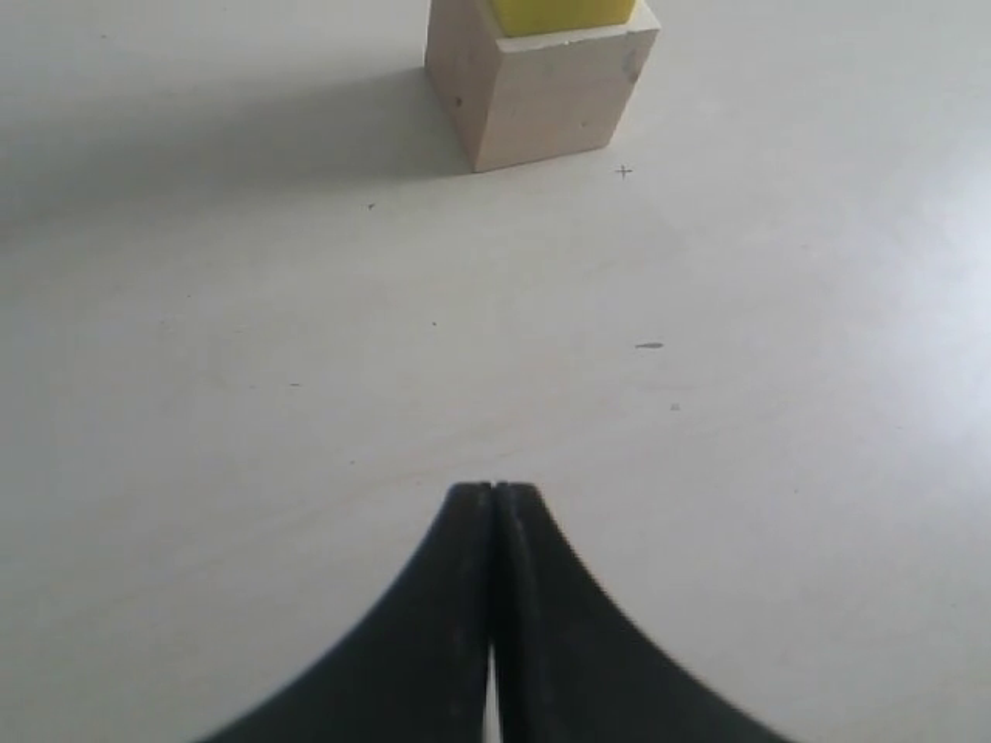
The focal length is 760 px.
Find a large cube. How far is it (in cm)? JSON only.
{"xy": [528, 99], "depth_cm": 35.7}
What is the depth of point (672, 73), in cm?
44.9
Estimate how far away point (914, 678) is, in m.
0.31
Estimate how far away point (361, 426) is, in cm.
31.9
